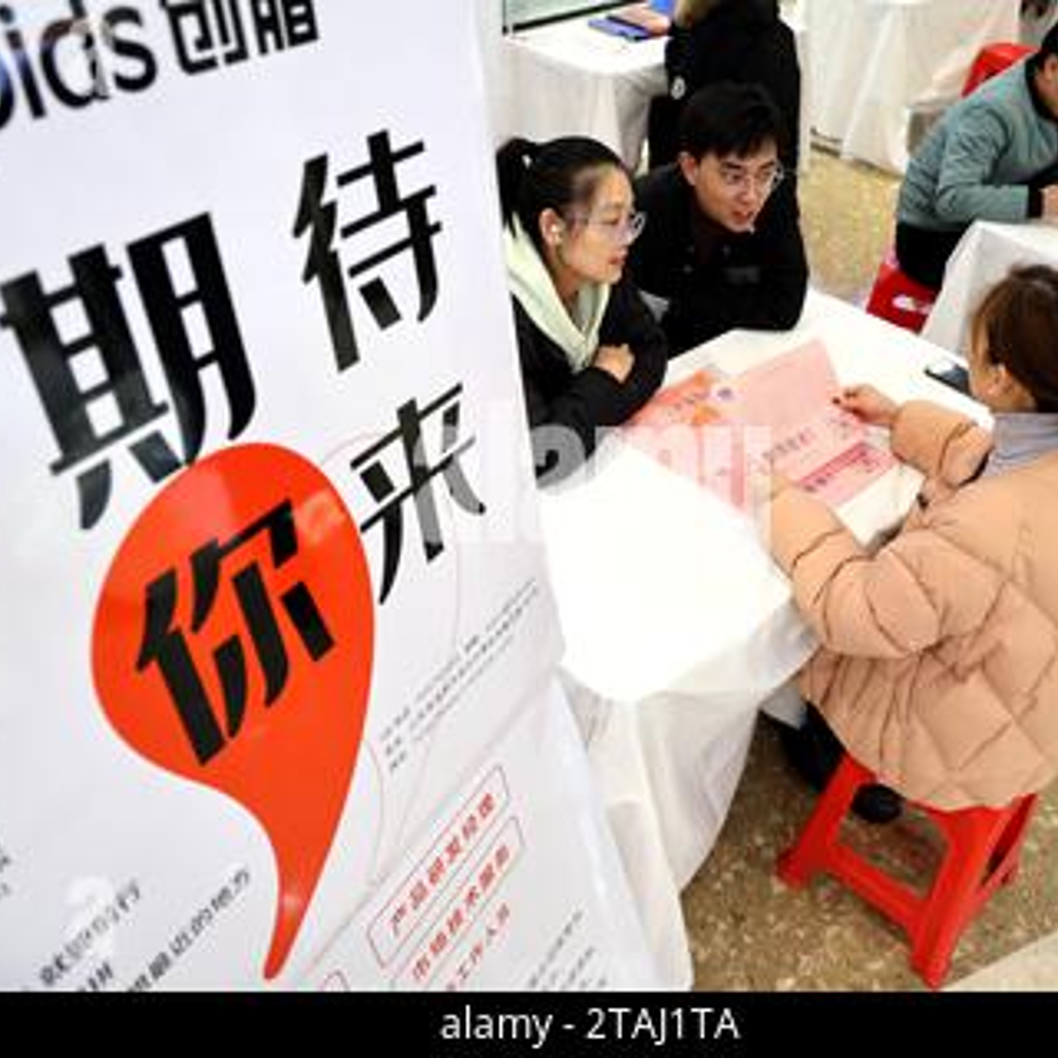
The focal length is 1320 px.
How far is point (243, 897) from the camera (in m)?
1.29
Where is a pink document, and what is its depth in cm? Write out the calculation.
Pixel: (762, 428)
Opposite edges: (633, 421), (891, 454)
Size in pixels = sqrt((891 - 633)**2 + (454 - 421)**2) = 260 px
Real size ~ 46.4 cm
Depth = focal length * real size / size in pixels = 1320 * 46.4 / 260 = 235.6 cm
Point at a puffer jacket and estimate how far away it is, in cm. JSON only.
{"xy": [967, 613], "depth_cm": 195.0}
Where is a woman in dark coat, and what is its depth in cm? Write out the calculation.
Pixel: (576, 295)
Opposite edges: (560, 140), (586, 454)
Size in pixels = sqrt((586 - 560)**2 + (454 - 140)**2) = 315 px
Real size ~ 56.1 cm
Depth = focal length * real size / size in pixels = 1320 * 56.1 / 315 = 235.1 cm
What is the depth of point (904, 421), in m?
2.31
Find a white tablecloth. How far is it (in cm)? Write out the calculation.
Pixel: (695, 623)
Opposite edges: (669, 986), (814, 299)
Size in pixels = sqrt((814 - 669)**2 + (986 - 299)**2) = 702 px
Real size ~ 110.0 cm
Depth = focal length * real size / size in pixels = 1320 * 110.0 / 702 = 206.8 cm
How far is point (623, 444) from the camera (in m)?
2.31
